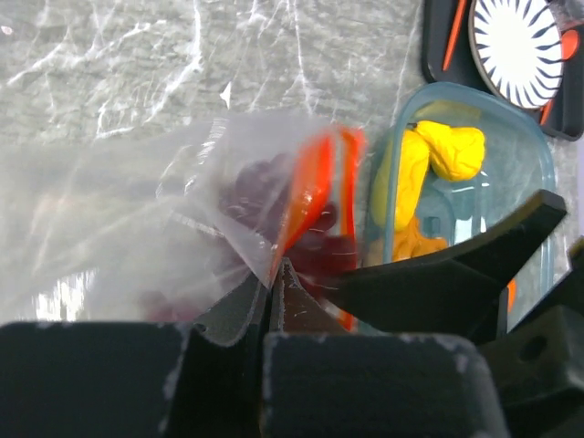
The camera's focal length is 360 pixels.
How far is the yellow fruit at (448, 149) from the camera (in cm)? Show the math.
Actual size ≈ 5.8 cm
Edges: (445, 178), (452, 127)
Size in pixels = sqrt((452 - 445)^2 + (178 - 127)^2) = 51 px
Depth = focal length * actual size / size in pixels = 360 * 5.8 / 51 = 40.9 cm
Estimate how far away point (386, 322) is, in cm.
18.3
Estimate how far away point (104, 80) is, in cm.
30.4
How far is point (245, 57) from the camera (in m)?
0.36
